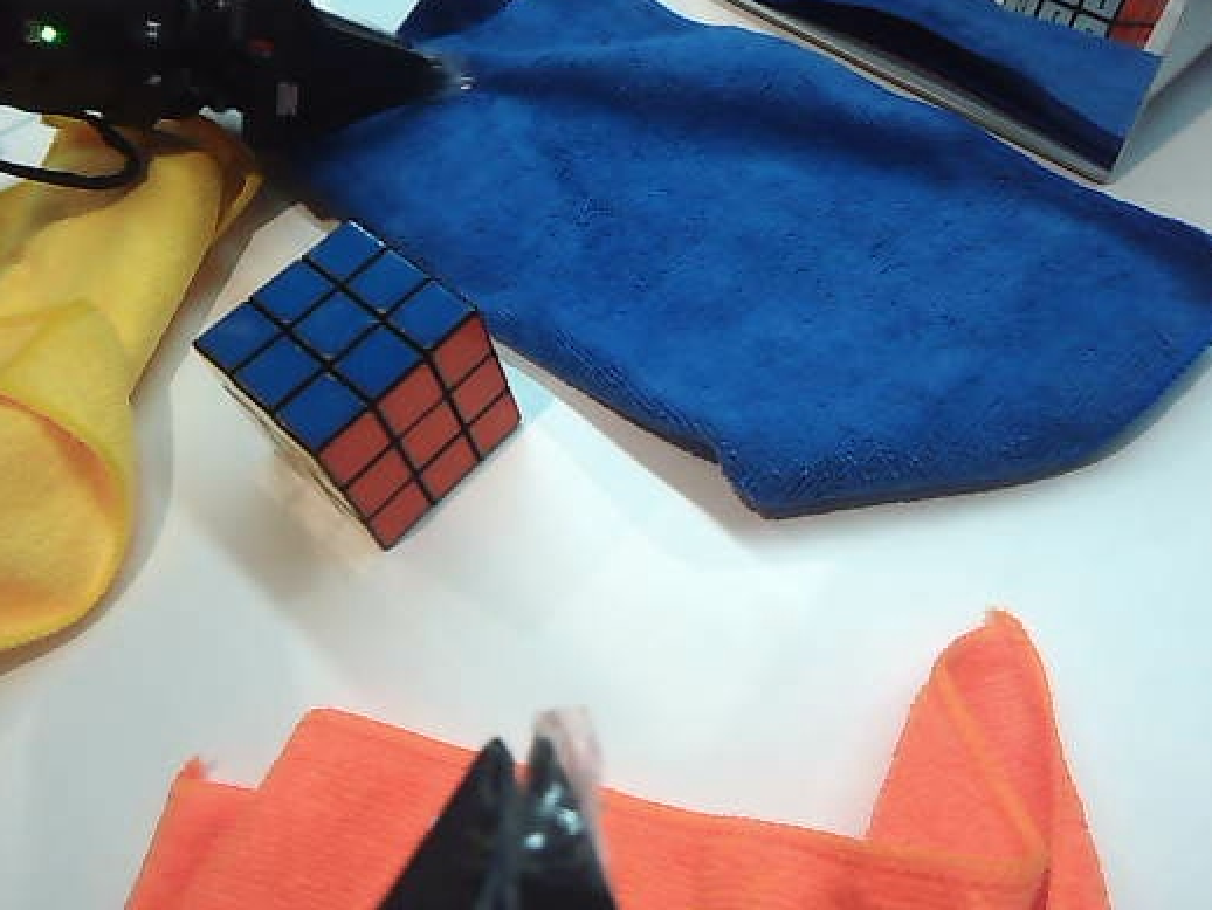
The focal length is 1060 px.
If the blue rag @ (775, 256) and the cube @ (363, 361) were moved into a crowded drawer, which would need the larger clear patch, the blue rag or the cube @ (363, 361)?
the blue rag

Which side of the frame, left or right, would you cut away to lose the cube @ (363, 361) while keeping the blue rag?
left

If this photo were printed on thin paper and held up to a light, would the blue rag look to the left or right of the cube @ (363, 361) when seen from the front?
right

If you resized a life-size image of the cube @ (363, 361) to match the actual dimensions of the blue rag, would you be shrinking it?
no

